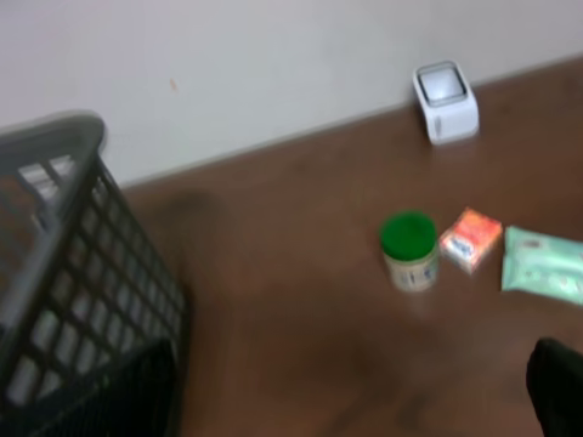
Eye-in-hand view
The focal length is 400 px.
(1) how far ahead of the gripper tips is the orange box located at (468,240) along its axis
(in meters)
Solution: 0.371 m in the pointing direction.
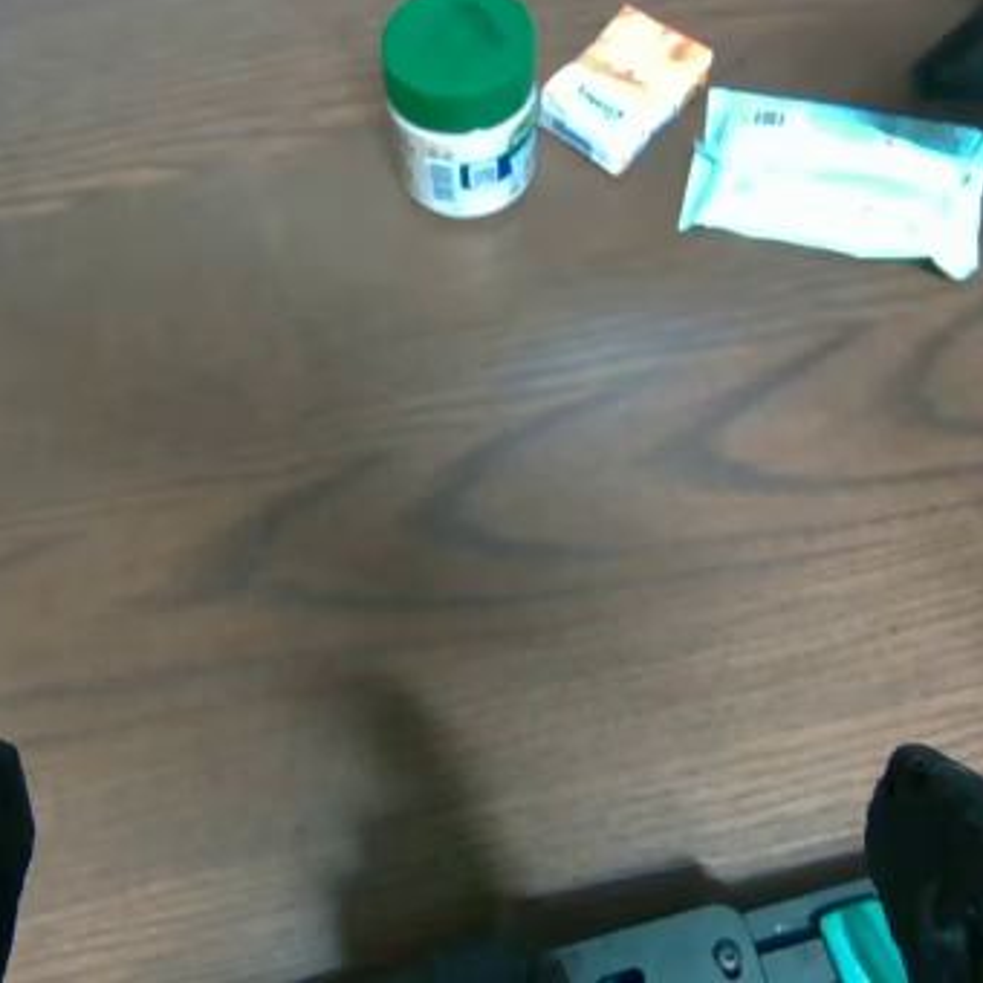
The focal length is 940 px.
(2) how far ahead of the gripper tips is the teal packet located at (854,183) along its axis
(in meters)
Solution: 0.370 m in the pointing direction.
